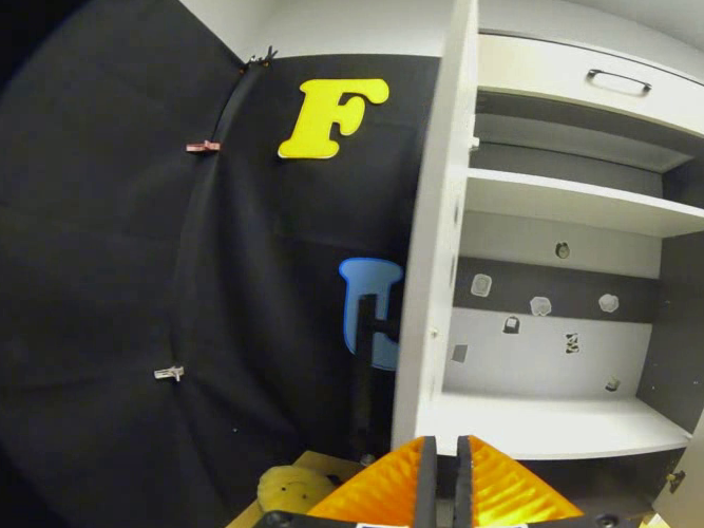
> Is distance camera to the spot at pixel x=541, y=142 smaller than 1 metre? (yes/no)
yes
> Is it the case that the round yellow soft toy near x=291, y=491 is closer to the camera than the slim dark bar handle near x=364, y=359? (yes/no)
yes
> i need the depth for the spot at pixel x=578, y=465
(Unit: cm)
Approximately 46.5 centimetres.
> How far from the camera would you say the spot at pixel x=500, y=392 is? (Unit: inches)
It's roughly 25.8 inches from the lens.
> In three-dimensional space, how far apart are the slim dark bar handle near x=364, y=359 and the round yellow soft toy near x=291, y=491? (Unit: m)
approx 0.429 metres
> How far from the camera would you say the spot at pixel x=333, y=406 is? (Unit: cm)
Maybe 87.4 centimetres.
